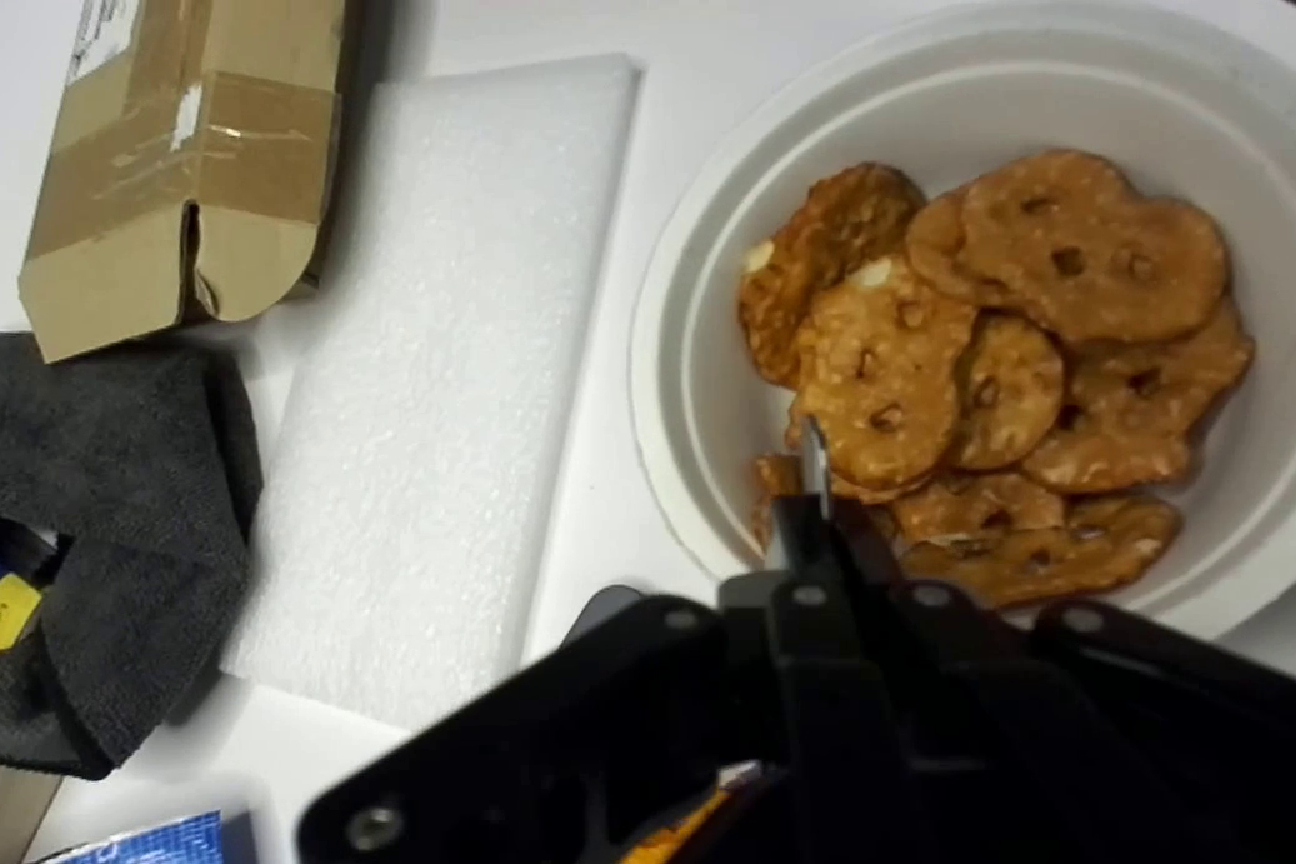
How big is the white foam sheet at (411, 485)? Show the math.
True span ≈ 23.3 cm
Edges: (358, 712), (510, 68)
Apparent span = √((510 − 358)² + (712 − 68)²) = 662 px
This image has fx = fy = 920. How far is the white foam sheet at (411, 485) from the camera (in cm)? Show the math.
Depth = focal length × true span ÷ apparent span = 920 × 23.3 ÷ 662 = 32.4 cm
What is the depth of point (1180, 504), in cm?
20.1
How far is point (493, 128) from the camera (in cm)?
33.4
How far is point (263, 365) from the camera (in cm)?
36.5
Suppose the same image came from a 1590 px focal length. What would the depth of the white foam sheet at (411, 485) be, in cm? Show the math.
Depth = focal length × true span ÷ apparent span = 1590 × 23.3 ÷ 662 = 56.0 cm
